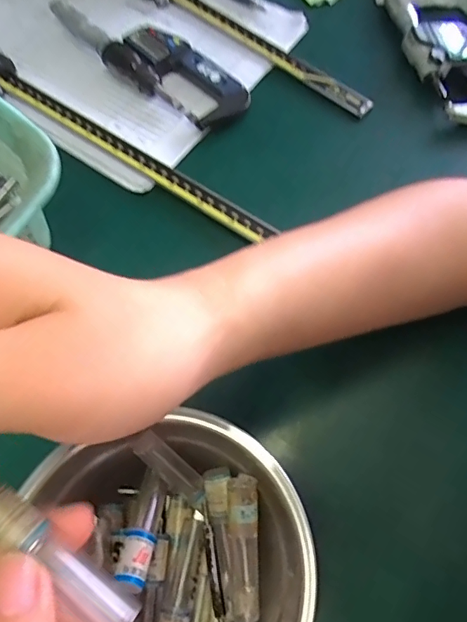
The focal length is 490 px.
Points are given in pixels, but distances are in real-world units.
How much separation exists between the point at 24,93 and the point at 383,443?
14.43 inches

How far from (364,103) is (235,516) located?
29.6 centimetres

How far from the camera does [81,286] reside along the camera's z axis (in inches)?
4.78

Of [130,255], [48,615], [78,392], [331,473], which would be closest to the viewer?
[78,392]

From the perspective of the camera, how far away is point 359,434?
1.176ft

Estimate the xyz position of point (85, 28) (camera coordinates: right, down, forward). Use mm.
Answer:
(-114, -217, 372)

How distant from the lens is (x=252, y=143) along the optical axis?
0.369 metres

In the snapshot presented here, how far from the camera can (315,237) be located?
0.633 feet

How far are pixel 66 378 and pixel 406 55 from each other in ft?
1.241

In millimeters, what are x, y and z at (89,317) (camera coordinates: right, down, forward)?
(-34, 2, 117)

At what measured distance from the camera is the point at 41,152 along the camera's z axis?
0.254 meters

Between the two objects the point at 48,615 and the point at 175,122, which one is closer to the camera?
the point at 48,615

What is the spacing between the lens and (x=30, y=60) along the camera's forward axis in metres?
0.389

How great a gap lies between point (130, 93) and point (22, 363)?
1.022 feet

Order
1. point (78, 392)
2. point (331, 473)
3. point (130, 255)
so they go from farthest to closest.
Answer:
point (331, 473)
point (130, 255)
point (78, 392)

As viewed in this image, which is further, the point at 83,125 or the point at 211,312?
the point at 83,125

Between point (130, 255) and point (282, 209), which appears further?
point (282, 209)

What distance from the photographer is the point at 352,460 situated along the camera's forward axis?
0.361 meters

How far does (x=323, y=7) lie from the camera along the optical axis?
40.9 centimetres

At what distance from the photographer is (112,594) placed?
0.149m

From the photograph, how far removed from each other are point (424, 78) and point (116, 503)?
0.357 m

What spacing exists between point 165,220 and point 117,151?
62 mm

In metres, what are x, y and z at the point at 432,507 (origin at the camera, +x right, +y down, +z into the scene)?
(0.138, 0.136, 0.341)
